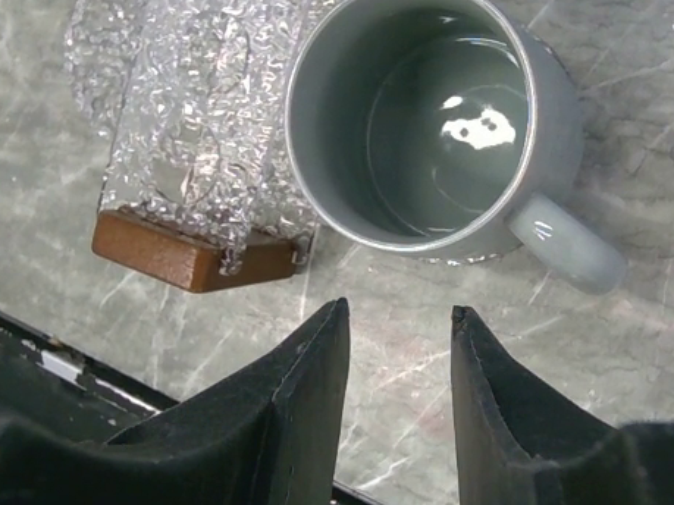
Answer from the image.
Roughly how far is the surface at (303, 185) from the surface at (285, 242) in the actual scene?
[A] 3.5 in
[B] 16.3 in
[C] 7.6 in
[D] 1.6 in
A
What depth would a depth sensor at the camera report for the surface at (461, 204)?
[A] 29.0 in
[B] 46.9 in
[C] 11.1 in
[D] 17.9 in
C
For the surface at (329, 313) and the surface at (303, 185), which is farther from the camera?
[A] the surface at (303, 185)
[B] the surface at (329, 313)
A
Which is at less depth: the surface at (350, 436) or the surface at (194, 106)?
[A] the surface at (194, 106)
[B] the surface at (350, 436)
A
